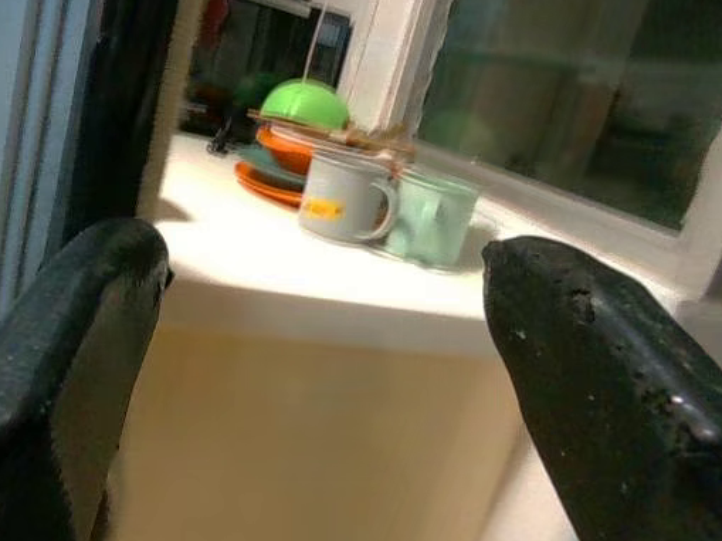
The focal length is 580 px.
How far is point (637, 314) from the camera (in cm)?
6.8
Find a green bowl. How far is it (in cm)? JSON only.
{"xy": [301, 101], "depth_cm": 84.3}
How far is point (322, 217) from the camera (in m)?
0.535
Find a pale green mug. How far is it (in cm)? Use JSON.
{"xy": [430, 225], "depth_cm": 52.4}
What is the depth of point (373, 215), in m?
0.533
